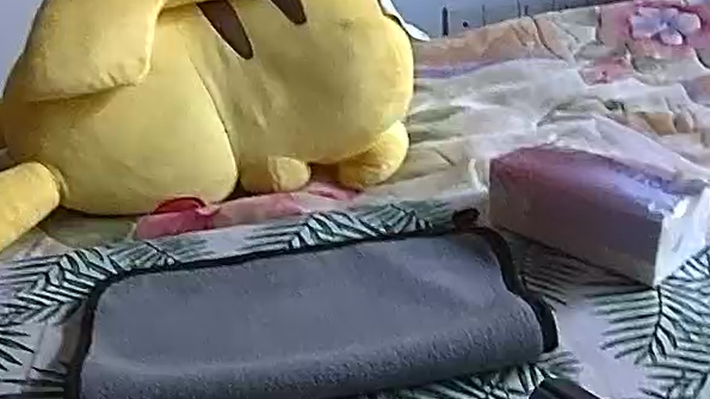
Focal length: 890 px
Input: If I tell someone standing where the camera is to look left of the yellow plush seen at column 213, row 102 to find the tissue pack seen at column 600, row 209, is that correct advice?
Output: no
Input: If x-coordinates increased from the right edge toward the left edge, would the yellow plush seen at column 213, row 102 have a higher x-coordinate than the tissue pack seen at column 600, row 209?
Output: yes
